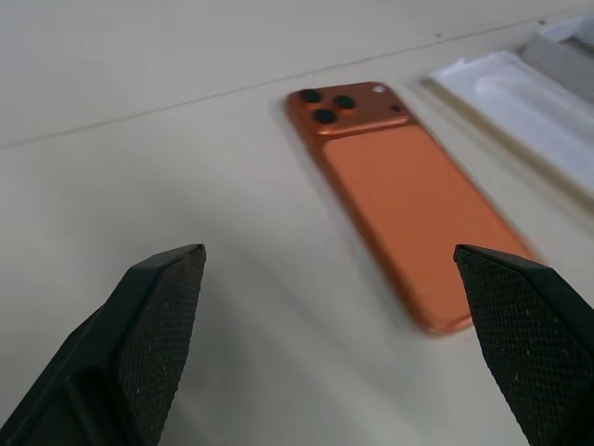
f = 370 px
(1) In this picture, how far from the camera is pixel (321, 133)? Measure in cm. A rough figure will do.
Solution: Approx. 20 centimeters
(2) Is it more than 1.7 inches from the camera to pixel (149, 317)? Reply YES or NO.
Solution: YES
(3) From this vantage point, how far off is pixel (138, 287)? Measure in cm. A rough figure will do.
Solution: Approx. 7 centimeters
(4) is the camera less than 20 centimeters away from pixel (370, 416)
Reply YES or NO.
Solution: YES
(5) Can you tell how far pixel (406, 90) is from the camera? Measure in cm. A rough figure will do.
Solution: Approx. 26 centimeters
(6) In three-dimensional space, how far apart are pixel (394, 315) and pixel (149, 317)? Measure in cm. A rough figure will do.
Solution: Approx. 11 centimeters
